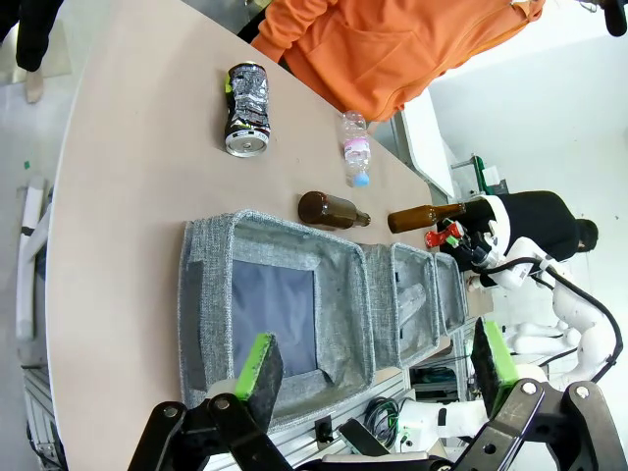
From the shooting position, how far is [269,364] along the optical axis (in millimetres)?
130

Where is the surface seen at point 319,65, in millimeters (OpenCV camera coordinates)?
(13, -395, 735)

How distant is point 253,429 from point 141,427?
0.281 m

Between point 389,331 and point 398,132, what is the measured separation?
2.993ft

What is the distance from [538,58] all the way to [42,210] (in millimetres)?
3122

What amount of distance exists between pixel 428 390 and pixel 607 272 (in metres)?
2.139

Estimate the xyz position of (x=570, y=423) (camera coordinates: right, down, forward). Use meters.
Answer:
(0.081, 0.058, 0.080)

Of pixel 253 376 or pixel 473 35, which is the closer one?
pixel 253 376

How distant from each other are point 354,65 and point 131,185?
592 millimetres

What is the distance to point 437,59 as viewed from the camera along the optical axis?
68.1 cm

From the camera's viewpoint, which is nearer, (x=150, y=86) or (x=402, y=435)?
(x=150, y=86)

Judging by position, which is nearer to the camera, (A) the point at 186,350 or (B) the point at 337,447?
(A) the point at 186,350

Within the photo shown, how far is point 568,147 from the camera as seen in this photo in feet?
9.391

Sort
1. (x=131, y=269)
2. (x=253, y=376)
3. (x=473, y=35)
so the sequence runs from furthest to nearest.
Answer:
(x=473, y=35) > (x=131, y=269) > (x=253, y=376)

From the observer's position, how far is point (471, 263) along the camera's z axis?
112.7 centimetres

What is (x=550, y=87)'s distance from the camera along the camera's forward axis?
2.298 metres

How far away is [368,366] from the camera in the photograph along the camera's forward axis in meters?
0.510

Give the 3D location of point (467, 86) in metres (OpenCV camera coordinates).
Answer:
(1.261, -1.264, 2.543)

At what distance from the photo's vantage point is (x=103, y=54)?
0.314m

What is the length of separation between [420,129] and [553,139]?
8.232 ft

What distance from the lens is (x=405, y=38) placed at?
649 millimetres

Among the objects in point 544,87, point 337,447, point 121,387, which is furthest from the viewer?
point 544,87

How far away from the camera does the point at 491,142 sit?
3199 millimetres
